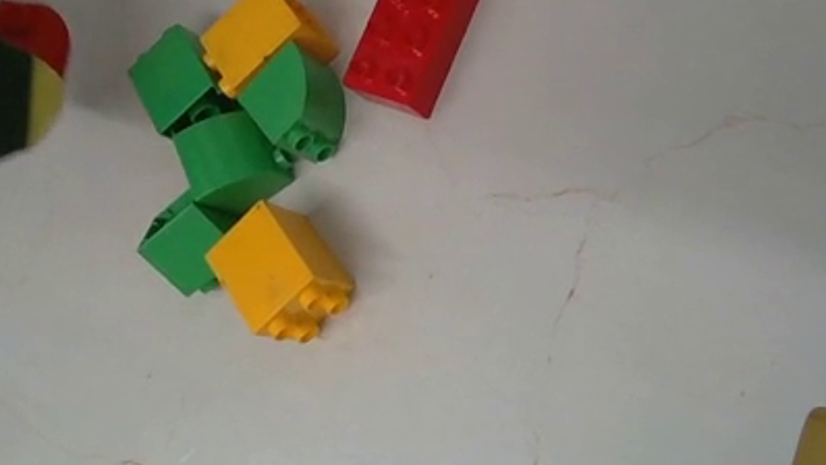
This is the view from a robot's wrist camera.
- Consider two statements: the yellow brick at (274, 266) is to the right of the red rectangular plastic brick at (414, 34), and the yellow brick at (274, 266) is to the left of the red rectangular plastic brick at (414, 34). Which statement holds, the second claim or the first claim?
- The second claim
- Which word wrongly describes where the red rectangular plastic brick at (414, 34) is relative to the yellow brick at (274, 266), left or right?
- Left
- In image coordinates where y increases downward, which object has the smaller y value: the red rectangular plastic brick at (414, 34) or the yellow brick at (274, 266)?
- The red rectangular plastic brick
